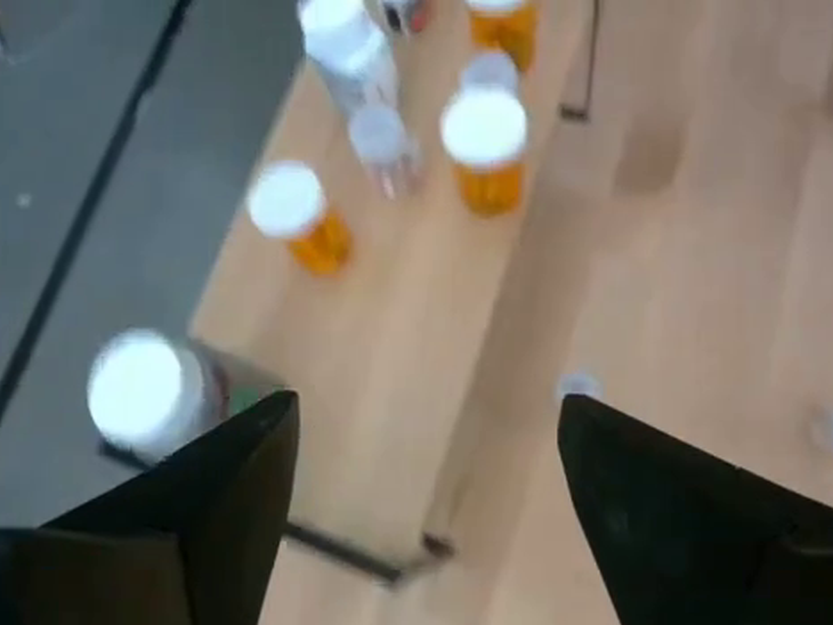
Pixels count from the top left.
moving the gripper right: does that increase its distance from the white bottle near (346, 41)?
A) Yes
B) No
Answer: A)
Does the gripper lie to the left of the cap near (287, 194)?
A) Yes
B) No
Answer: B)
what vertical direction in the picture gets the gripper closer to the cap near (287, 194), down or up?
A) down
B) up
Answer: B)
